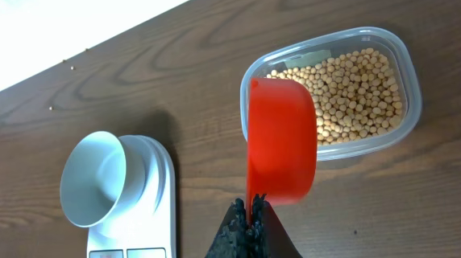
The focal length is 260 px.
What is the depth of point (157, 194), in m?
0.339
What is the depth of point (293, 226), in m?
0.292
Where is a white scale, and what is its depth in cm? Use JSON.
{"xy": [130, 240], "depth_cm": 35.2}
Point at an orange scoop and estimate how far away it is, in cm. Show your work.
Position in the image: (281, 165)
Edge pixels: (247, 147), (316, 149)
Apparent size = sqrt((316 - 247)^2 + (149 - 147)^2) = 69 px
Physical size ≈ 2.8 cm
Depth = focal length * physical size / apparent size = 260 * 2.8 / 69 = 10.6 cm
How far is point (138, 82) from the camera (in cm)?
46.4
